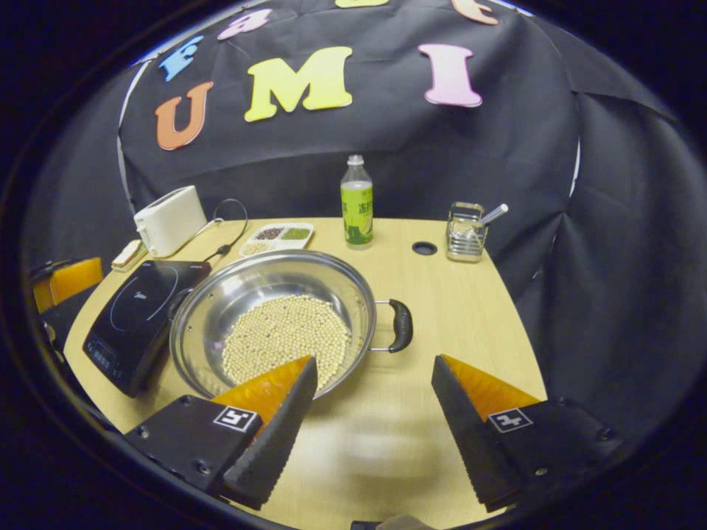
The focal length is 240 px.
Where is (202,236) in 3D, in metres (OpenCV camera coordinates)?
(-0.438, -0.094, 0.581)

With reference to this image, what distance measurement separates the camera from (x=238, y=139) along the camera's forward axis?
23.10 inches

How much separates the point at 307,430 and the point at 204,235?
0.623 metres

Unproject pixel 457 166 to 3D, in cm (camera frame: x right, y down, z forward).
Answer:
(29.5, -32.8, 58.5)

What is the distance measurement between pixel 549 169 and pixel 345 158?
0.646 meters

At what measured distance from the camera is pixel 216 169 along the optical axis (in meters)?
0.649

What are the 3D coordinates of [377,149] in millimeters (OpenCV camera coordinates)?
(60, -370, 589)

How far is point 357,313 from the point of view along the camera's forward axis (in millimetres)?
288

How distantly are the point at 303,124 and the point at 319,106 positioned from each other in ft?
0.256

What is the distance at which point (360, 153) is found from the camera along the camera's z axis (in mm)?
602

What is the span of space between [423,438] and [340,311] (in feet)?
0.706

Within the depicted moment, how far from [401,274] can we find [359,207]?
0.520ft

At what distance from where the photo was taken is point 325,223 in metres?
0.601

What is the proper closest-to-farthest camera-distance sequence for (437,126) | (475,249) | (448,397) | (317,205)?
(448,397) < (475,249) < (437,126) < (317,205)

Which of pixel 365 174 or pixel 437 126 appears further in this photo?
pixel 437 126

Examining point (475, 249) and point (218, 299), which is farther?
point (475, 249)

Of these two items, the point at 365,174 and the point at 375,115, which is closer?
the point at 365,174

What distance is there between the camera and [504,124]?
1.516 ft

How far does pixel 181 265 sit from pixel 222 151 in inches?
19.17

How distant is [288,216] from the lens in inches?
29.30

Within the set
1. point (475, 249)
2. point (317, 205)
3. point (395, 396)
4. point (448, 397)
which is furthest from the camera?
point (317, 205)

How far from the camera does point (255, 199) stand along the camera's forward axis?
2.346 feet

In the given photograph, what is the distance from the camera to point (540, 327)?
0.675 metres
